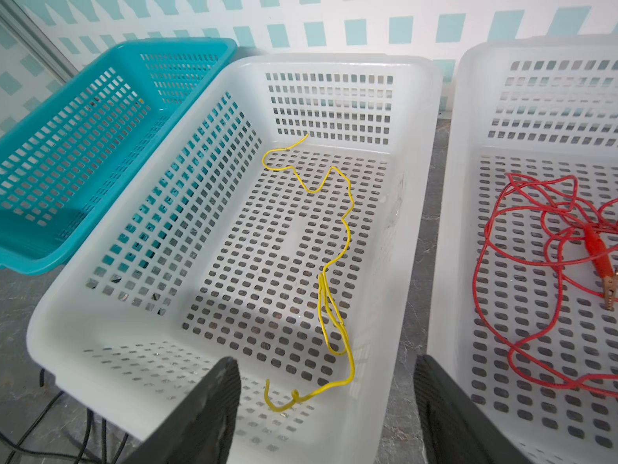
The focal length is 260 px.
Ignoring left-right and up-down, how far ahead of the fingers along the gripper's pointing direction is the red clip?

Approximately 0.133m.

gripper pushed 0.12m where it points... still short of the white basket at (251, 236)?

Yes.

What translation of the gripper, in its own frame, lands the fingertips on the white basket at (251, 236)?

Move the gripper 0.089m to the left, 0.069m down and 0.221m forward.

